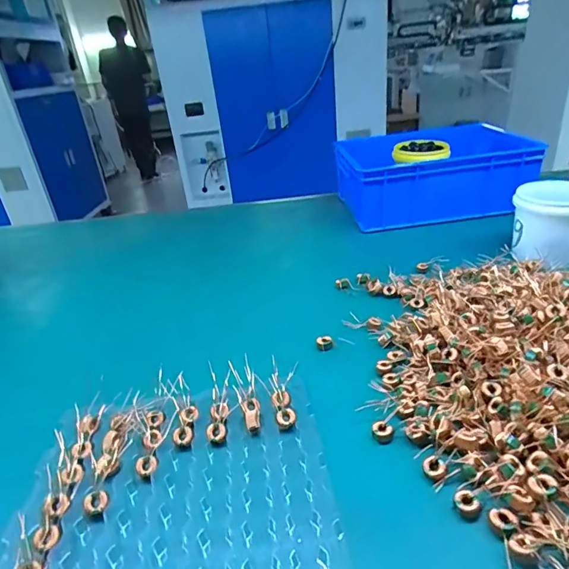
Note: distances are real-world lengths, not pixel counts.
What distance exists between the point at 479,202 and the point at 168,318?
0.98 metres

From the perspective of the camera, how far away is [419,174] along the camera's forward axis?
857mm

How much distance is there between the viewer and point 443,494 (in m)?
0.38

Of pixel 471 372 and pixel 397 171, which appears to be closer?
pixel 471 372

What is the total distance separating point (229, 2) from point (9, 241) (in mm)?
1540

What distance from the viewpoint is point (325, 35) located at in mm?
2176

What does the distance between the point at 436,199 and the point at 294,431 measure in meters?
0.66

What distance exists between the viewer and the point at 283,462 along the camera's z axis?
0.42 metres

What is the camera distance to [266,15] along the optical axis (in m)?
2.04

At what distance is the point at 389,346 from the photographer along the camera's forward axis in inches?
21.79

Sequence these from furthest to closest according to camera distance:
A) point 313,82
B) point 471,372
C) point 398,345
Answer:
1. point 313,82
2. point 398,345
3. point 471,372

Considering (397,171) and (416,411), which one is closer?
(416,411)

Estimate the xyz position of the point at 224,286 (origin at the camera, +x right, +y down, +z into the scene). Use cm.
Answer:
(-19.3, 0.7, 135.6)

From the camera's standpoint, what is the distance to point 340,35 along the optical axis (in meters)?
2.19

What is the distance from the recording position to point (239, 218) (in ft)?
4.02

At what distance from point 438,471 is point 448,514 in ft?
0.12

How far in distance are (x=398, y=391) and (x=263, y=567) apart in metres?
0.23

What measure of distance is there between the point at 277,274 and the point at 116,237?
1.634 feet

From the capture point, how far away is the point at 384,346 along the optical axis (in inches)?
22.04

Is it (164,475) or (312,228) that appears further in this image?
(312,228)

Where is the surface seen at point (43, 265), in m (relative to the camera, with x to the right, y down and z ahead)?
(-0.630, -0.051, 1.099)

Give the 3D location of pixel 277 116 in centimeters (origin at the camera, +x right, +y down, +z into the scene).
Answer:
(-4.1, -93.4, 233.0)

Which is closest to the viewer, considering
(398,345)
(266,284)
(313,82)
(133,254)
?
(398,345)
